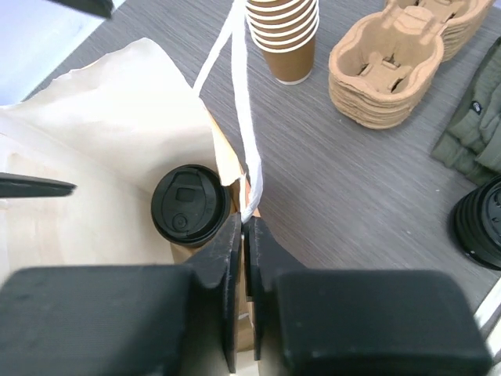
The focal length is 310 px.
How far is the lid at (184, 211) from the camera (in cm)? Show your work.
True span ≈ 8.4 cm
Edges: (166, 238), (213, 171)
Span in the image = √((213 − 166)² + (238 − 171)²) = 82 px
Distance = focal length × true span ÷ span in the image = 310 × 8.4 ÷ 82 = 31.8 cm
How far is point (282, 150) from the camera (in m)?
0.44
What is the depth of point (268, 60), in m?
0.42
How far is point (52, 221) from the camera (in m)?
0.21
